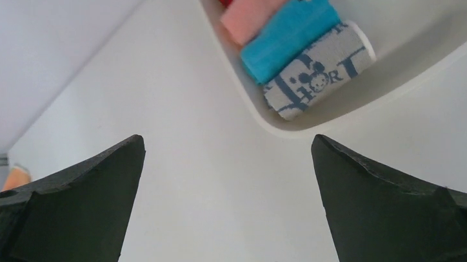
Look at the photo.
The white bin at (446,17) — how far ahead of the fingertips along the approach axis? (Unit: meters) 0.188 meters
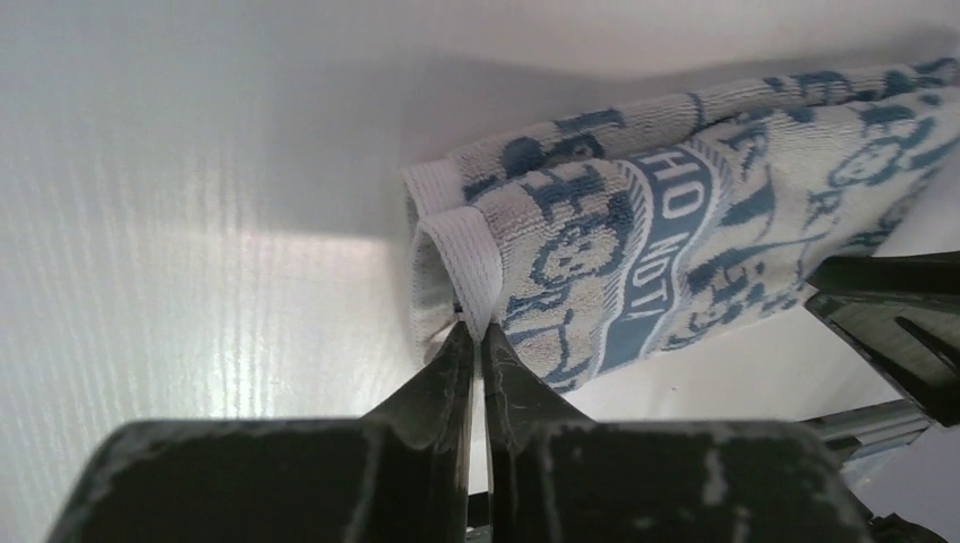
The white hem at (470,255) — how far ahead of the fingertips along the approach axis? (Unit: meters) 0.006 meters
